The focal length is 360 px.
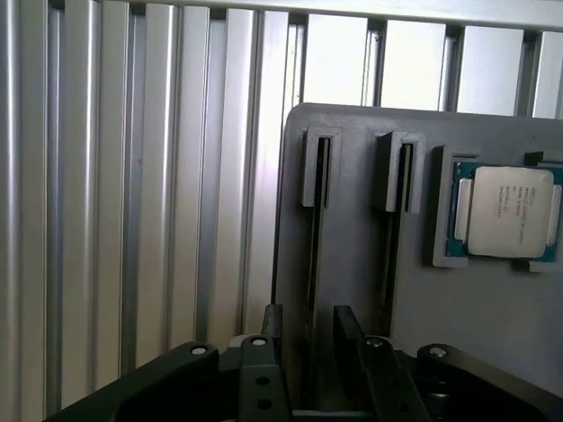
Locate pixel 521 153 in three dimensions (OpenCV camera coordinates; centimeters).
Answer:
(11.9, -2.9, 17.6)

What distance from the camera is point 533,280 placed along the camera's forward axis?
0.592 feet

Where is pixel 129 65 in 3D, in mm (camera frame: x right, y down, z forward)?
(-78, -74, 180)

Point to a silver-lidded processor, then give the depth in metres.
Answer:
(507, 211), 0.164 metres

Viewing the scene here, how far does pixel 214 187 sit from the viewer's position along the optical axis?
0.184 m

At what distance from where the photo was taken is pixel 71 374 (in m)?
0.187

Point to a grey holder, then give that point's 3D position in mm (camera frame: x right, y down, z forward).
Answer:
(352,131), at (35, -39, 174)

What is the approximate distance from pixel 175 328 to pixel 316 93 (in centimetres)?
14.3

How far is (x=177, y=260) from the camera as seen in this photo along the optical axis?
18.5 centimetres

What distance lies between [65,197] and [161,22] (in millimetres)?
102

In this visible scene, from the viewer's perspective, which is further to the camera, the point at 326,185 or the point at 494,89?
the point at 494,89

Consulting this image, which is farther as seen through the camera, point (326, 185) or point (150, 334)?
point (150, 334)

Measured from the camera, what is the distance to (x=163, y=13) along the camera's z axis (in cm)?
17.6

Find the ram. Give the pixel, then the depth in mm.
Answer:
(314, 247), 171 mm

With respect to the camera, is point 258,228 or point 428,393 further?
point 258,228

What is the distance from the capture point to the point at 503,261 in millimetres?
180

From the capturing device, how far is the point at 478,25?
18.0 cm

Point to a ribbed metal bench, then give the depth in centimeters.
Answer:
(129,192), 18.4 centimeters

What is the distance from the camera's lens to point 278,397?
77 mm

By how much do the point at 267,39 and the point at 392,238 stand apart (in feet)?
0.383

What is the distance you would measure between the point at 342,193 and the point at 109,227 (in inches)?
4.79
